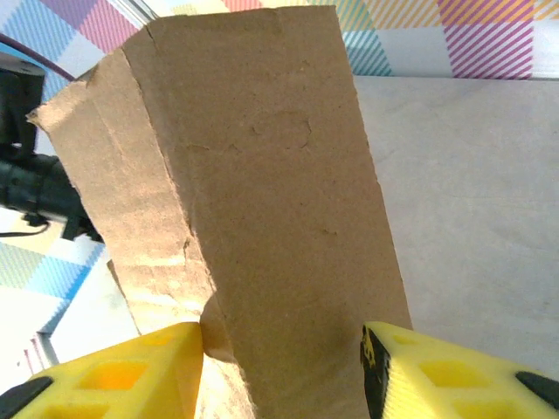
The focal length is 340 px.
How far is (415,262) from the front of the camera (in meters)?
0.38

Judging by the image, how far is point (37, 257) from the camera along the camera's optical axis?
734mm

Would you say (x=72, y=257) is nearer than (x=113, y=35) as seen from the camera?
No

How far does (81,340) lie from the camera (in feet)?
2.19

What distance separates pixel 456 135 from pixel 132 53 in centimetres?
42.5

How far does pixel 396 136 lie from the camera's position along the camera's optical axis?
0.46 meters

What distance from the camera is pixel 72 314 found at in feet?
2.38

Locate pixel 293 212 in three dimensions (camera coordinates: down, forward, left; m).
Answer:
(0.000, 0.090, -0.005)

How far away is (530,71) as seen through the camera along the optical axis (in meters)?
0.38

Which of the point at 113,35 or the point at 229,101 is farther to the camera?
the point at 113,35

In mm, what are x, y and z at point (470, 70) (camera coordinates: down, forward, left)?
(-176, 424, -243)

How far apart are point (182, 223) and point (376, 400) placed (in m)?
0.06

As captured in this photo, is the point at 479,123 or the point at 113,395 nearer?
the point at 113,395

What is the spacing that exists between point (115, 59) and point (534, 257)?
37.8cm

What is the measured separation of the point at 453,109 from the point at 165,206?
1.452 ft

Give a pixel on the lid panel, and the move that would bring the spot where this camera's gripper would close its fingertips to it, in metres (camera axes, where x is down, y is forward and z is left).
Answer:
[263, 175], offset (-0.044, -0.008, 0.004)

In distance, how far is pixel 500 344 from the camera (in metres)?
0.31

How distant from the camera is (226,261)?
0.08 metres
